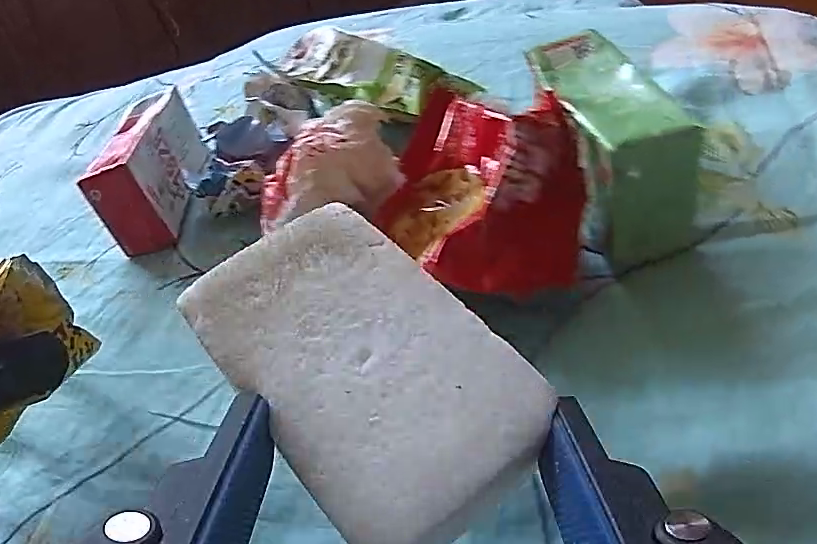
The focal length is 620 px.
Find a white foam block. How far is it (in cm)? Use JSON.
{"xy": [407, 417], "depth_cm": 11.2}
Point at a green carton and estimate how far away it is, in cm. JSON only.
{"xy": [640, 137], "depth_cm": 16.7}
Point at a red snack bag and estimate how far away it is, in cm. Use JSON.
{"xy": [490, 200], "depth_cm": 17.6}
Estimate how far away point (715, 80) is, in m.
0.251
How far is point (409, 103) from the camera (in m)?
0.266
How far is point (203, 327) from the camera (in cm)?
13.3
